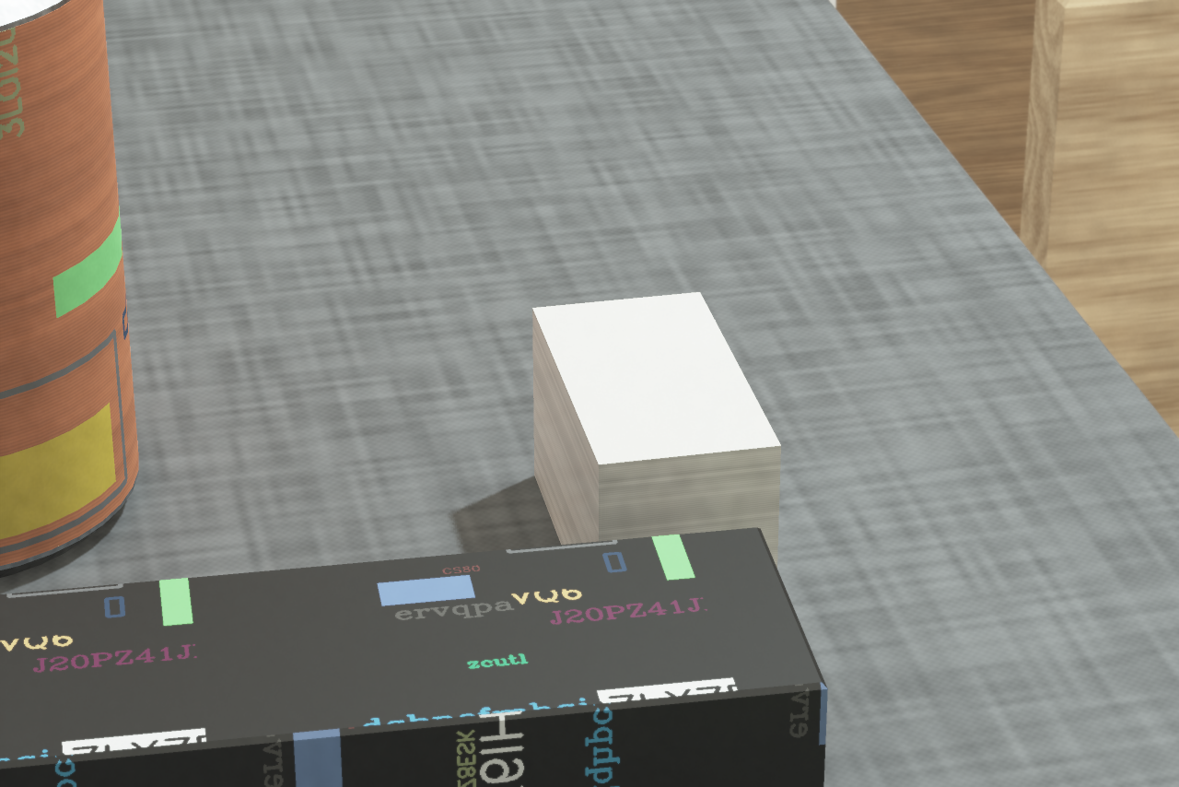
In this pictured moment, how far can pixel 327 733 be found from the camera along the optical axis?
1.556ft

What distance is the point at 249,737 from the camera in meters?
0.473

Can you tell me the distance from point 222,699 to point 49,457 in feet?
0.349

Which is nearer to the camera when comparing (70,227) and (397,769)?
(397,769)

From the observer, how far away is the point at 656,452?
0.550 m

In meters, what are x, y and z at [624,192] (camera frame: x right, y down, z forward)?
(0.008, -0.045, 0.727)

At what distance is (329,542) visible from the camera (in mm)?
593

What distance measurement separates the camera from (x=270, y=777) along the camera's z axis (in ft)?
1.561

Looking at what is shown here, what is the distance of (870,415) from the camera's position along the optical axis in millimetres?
635

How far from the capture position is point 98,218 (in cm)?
56.8

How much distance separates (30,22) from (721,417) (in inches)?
5.33

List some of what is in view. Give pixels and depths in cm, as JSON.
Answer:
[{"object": "block", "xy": [647, 424], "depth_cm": 55.8}]

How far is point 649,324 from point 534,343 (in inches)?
0.90

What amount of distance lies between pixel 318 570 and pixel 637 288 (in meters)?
0.186

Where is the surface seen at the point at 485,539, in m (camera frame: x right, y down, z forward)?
(-0.019, 0.027, 0.594)

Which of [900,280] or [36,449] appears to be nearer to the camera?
[36,449]

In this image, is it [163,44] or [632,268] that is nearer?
[632,268]

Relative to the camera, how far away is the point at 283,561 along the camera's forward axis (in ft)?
1.926
